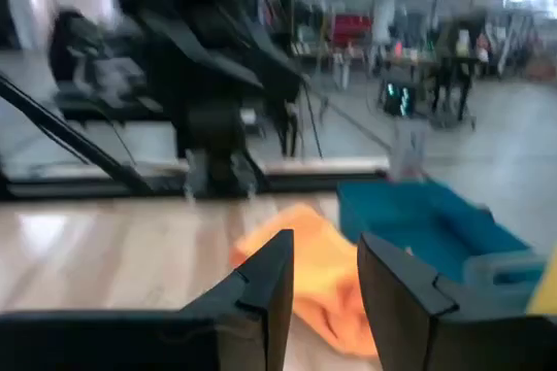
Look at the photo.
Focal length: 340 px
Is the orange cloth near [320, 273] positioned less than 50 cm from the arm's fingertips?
yes

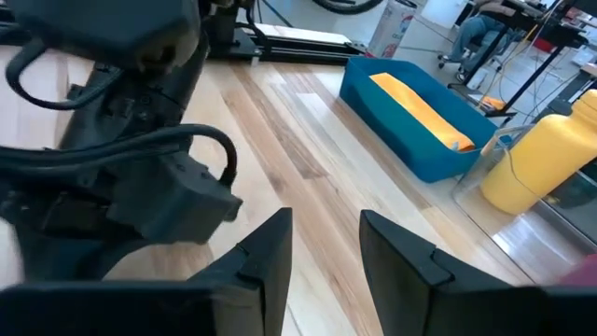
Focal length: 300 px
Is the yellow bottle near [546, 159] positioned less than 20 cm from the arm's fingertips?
no

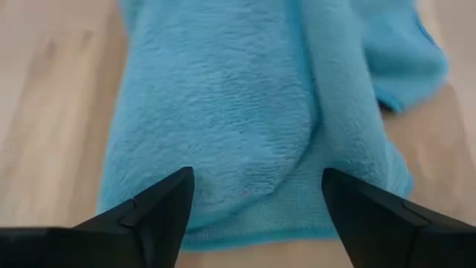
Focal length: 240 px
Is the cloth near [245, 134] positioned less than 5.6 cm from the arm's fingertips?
yes

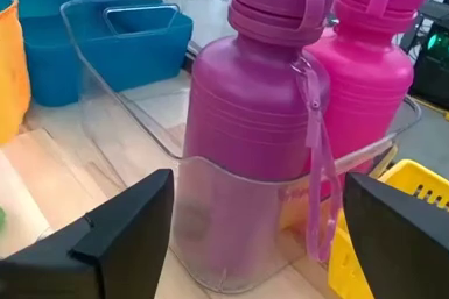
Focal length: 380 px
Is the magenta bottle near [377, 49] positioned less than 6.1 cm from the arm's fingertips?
no

